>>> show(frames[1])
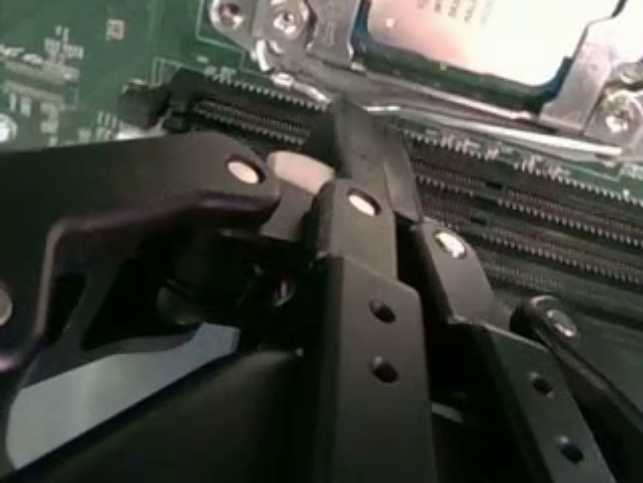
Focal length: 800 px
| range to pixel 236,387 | 85 millimetres. |
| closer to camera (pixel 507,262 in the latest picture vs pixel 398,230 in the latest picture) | Pixel 398,230 in the latest picture. |
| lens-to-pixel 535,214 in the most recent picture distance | 182 millimetres. |
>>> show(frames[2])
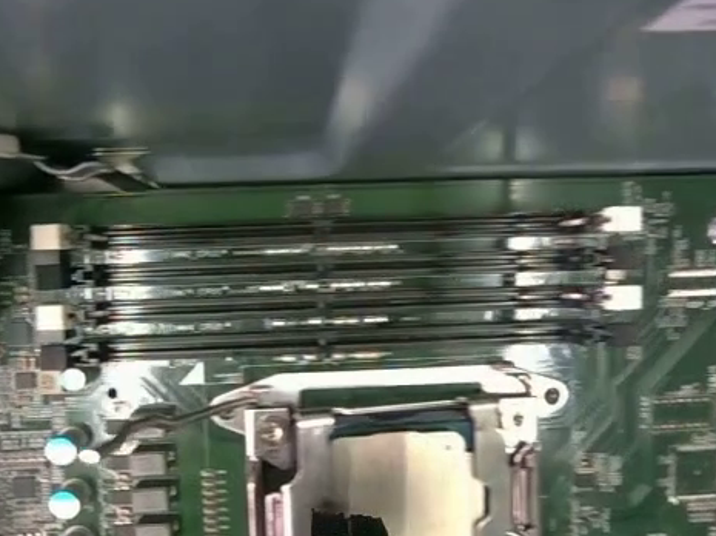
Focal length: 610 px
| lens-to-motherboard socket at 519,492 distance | 176 millimetres. |
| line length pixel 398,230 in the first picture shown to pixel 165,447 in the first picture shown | 68 millimetres. |
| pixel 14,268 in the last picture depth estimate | 164 millimetres. |
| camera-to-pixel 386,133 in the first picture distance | 153 millimetres. |
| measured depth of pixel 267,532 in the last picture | 167 millimetres. |
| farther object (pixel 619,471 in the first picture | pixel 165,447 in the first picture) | Pixel 619,471 in the first picture. |
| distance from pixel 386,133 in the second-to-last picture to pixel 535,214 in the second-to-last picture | 48 millimetres. |
